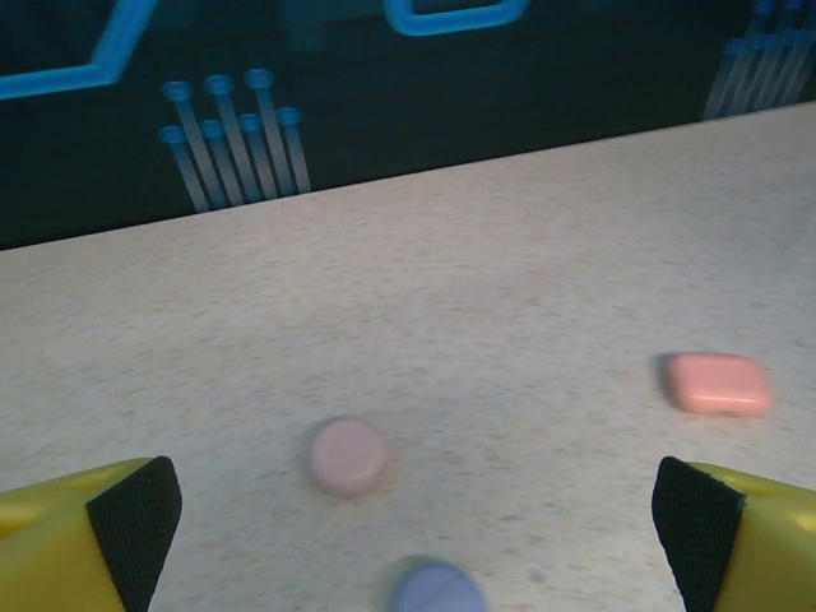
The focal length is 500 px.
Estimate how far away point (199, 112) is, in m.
0.467
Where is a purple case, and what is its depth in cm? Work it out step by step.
Location: (437, 590)
Endpoints: (395, 585), (477, 585)
Size in the image = 477 − 395 = 82 px
Physical size ≈ 4.1 cm
Depth = focal length × physical size / size in the image = 500 × 4.1 / 82 = 25.0 cm
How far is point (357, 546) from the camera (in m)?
0.280
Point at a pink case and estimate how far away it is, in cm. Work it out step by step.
Location: (348, 455)
Endpoints: (334, 495), (360, 419)
Size in the image = √((360 − 334)² + (495 − 419)²) = 80 px
Physical size ≈ 4.8 cm
Depth = focal length × physical size / size in the image = 500 × 4.8 / 80 = 30.0 cm
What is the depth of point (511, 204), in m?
0.507
